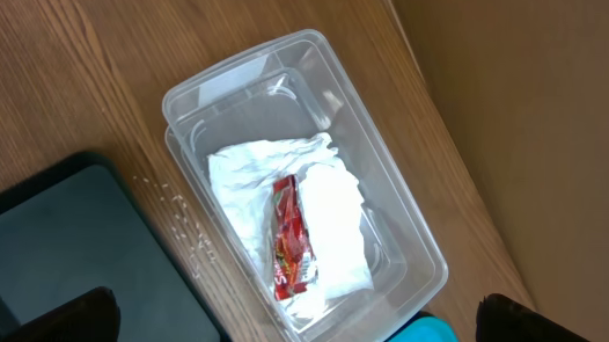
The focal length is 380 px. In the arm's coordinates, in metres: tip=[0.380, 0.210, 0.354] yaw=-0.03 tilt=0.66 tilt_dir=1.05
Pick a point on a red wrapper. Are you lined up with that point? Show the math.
Red wrapper: pixel (294, 261)
Where the gripper would land if it went straight down: (190, 238)
Offset right in the image ≈ 0.107 m
Offset up in the image ≈ -0.023 m
Image right, in the arm's axes = (cos(yaw), sin(yaw)) = (cos(-0.03), sin(-0.03)) = (1.000, -0.030)
Image up, in the arm's axes = (-sin(yaw), cos(yaw)) = (0.030, 1.000)
Move = offset right × image right + offset up × image up = 0.107 × (1.000, -0.030) + (-0.023) × (0.030, 1.000) = (0.106, -0.026) m
New position = tip + move = (0.380, 0.210) + (0.106, -0.026) = (0.486, 0.184) m
Length of the move = √(0.106² + (-0.026)²) = 0.109 m
Lined up (within 0.02 m)? 0.109 ≥ 0.02, so no
